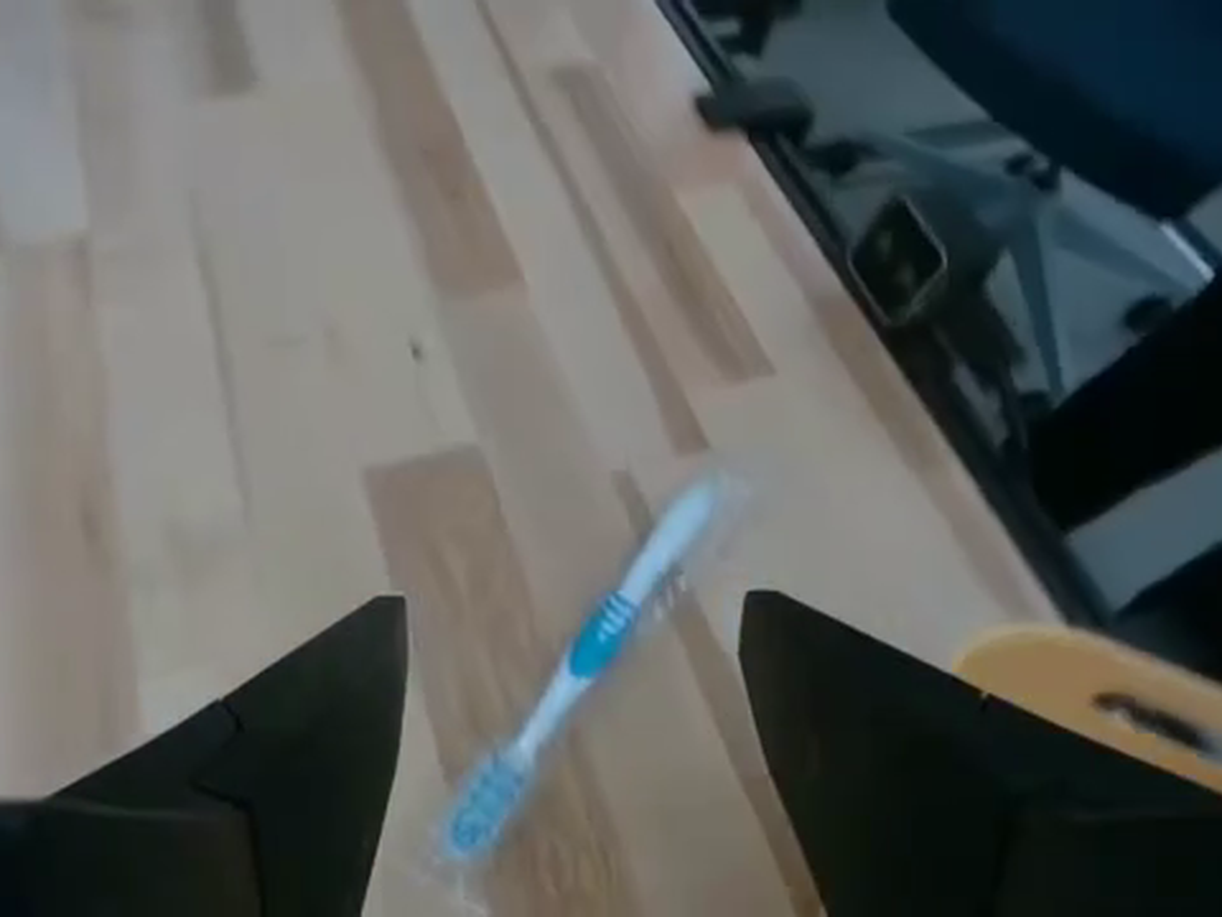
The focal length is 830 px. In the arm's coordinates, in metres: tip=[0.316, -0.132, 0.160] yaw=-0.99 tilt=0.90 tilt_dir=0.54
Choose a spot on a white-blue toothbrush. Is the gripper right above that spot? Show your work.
White-blue toothbrush: at (500, 778)
Going straight down, the gripper lands at: (513, 816)
Offset right in the image ≈ -0.004 m
Offset up in the image ≈ 0.011 m
Image right, in the arm's axes = (cos(yaw), sin(yaw)) = (cos(-0.99), sin(-0.99)) = (0.549, -0.836)
Image up, in the arm's axes = (-sin(yaw), cos(yaw)) = (0.836, 0.549)
Move = offset right × image right + offset up × image up = -0.004 × (0.549, -0.836) + 0.011 × (0.836, 0.549) = (0.007, 0.009) m
Goal = tip + move = (0.316, -0.132) + (0.007, 0.009) = (0.323, -0.123) m
Distance to move = √(0.007² + 0.009²) = 0.011 m
Lined up (within 0.02 m)? 0.011 < 0.02, so yes
